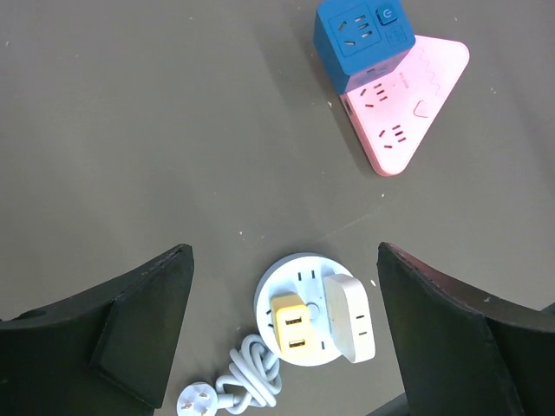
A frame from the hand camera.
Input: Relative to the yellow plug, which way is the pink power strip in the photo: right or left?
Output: right
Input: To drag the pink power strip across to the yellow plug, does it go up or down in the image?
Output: down
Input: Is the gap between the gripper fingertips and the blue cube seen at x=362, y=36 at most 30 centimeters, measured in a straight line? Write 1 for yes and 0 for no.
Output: 1
